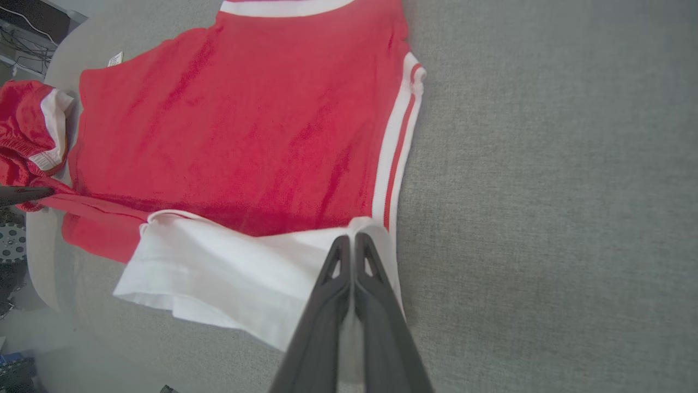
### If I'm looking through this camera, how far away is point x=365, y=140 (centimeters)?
Estimated at 17.5 cm.

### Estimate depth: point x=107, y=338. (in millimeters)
Roughly 321 mm.

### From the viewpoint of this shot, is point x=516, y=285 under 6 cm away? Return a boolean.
false

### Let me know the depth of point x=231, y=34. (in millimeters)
Its depth is about 233 mm.

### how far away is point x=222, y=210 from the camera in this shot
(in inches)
The depth is 8.9 in.

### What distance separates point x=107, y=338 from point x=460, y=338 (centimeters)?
About 40.3 cm, straight-line.

